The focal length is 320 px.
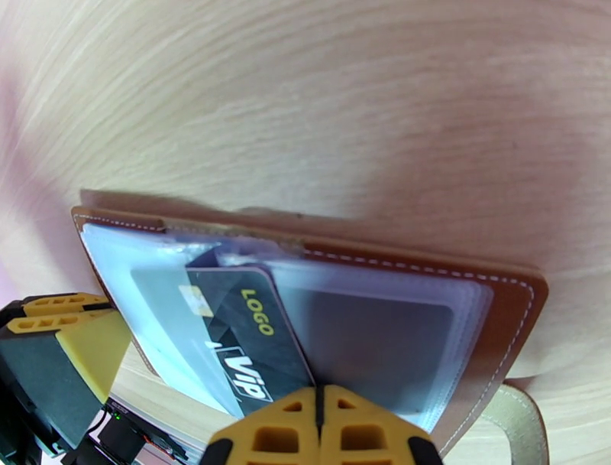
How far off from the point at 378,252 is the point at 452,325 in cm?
2.4

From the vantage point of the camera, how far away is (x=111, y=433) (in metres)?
0.297

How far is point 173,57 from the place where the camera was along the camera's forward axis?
0.061 metres

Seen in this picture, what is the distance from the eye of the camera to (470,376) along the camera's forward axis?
2.80 inches

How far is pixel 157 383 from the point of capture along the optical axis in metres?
0.182

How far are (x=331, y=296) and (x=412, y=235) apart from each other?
23mm

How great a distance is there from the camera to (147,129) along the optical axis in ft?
0.246

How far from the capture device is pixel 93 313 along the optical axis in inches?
4.49

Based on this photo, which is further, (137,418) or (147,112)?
(137,418)

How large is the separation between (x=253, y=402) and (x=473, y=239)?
3.74 inches

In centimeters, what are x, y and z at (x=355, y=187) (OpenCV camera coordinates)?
(0.8, -1.1, 6.4)

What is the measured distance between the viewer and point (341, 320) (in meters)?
0.074

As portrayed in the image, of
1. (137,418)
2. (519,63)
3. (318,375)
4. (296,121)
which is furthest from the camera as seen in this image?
(137,418)

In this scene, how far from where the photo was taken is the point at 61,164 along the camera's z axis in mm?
101

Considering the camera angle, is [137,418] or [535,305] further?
[137,418]

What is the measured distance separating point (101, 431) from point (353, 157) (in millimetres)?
468

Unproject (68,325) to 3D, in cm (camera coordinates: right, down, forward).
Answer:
(-9.9, 3.4, 9.5)
